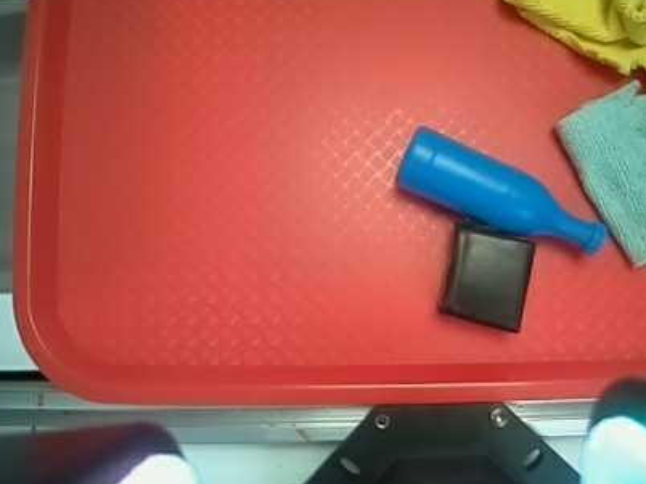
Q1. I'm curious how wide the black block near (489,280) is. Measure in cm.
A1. about 4.2 cm

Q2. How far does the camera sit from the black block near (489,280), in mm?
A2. about 275 mm

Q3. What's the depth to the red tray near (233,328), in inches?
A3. about 11.2 in

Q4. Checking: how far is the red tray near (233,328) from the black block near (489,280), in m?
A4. about 0.138 m

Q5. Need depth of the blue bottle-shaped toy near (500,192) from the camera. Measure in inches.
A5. about 10.5 in

